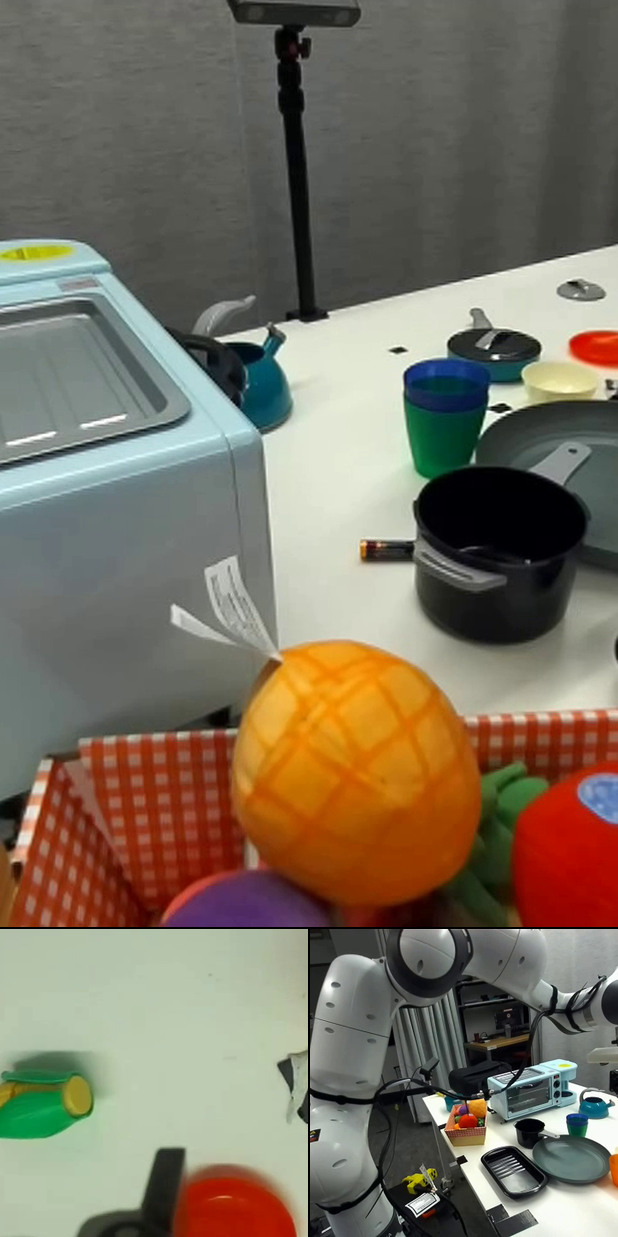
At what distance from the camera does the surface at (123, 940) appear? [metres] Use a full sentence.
Relative to the camera, the surface at (123, 940) sits at a depth of 0.412 m.

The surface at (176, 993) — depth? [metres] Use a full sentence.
The z-distance from the camera to the surface at (176, 993) is 0.413 m.

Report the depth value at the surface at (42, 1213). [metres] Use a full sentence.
The surface at (42, 1213) has a depth from the camera of 0.497 m.

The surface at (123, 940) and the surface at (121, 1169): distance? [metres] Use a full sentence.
From the surface at (123, 940) to the surface at (121, 1169) it is 0.162 m.

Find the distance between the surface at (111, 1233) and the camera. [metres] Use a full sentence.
Relative to the camera, the surface at (111, 1233) sits at a depth of 0.117 m.

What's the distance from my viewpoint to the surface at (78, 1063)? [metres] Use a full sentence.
The range from the camera to the surface at (78, 1063) is 0.448 m.

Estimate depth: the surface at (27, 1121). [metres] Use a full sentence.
From the viewpoint of this photo, the surface at (27, 1121) is 0.423 m away.

